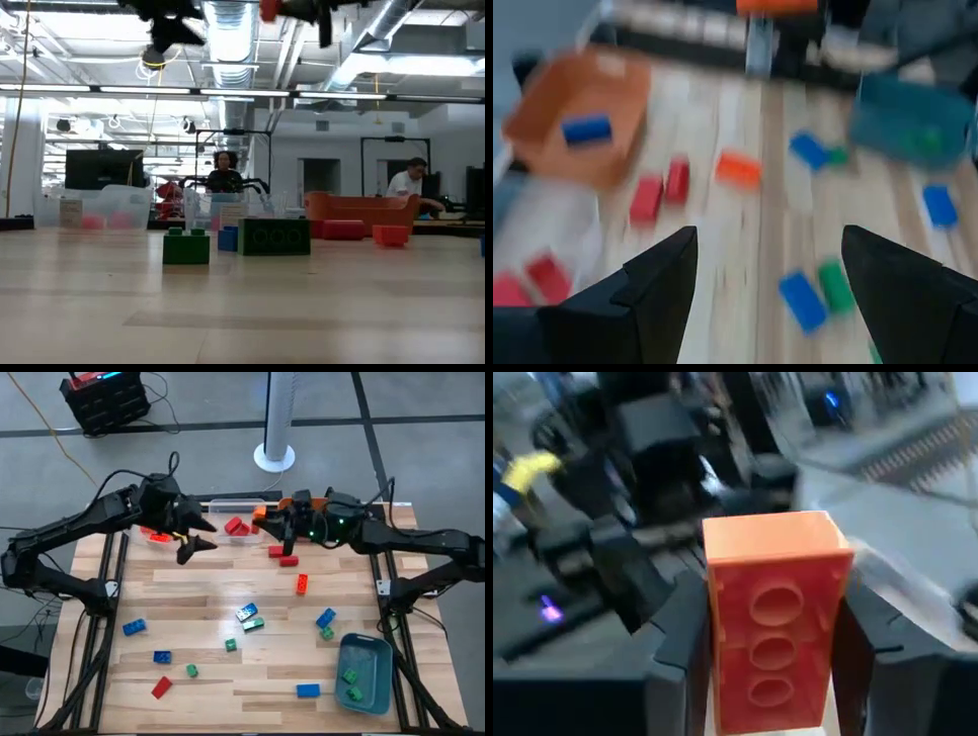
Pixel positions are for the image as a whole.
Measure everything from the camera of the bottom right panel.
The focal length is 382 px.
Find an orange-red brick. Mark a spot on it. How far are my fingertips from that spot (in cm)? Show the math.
Where the fingertips would meet: at (749, 593), depth ≈ 10.9 cm
Orange-red brick: at (776, 618), depth ≈ 8.7 cm
Ahead = object depth - fingertip depth = 8.7 - 10.9 = -2.2 cm
Right of the fingertips ≈ 0.4 cm
Down from the fingertips ≈ 0.2 cm
Total distance = √(ahead² + right² + down²) = √((-2.2)² + 0.4² + 0.2²) = 2.2 cm
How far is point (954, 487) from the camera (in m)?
2.560
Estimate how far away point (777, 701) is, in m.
0.097
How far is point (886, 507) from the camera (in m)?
2.738
